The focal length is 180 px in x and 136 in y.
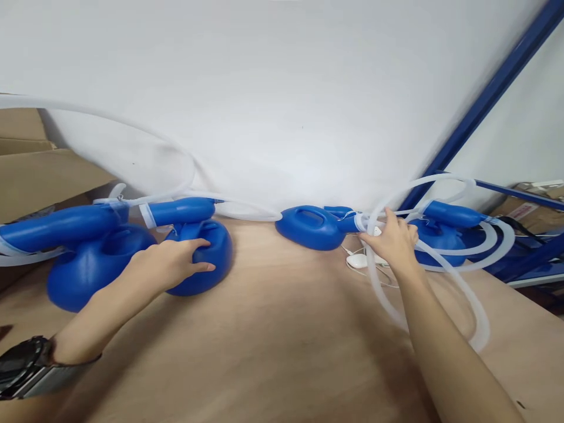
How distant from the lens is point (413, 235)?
0.356m

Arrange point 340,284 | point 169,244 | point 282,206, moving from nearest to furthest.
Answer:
point 169,244
point 340,284
point 282,206

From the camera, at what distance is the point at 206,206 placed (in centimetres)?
38.1

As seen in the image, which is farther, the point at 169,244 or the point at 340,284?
the point at 340,284

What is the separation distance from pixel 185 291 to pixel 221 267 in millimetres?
76

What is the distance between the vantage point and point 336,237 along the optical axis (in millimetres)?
480

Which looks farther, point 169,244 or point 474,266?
point 474,266

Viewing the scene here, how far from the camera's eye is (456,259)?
0.425 meters

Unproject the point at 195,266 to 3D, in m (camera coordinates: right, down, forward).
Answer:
(-0.136, 0.115, 0.291)

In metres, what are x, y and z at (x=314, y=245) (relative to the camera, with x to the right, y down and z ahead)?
(0.090, 0.122, 0.493)

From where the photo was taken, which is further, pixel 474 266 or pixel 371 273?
pixel 474 266

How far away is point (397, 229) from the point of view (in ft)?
1.144

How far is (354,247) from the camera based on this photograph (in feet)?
1.648

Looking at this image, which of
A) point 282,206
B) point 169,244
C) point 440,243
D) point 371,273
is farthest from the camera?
point 282,206

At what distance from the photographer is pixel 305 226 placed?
1.611 ft

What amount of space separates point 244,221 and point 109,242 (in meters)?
0.330

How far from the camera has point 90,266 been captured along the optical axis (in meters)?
0.291

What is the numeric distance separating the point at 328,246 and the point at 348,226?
94 mm

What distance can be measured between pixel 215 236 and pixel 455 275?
55.0 centimetres

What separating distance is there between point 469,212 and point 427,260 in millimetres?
186

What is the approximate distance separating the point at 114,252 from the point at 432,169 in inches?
35.62

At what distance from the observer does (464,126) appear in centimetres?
51.4

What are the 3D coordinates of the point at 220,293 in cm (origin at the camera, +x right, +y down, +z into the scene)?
(-11.8, 21.0, 35.6)
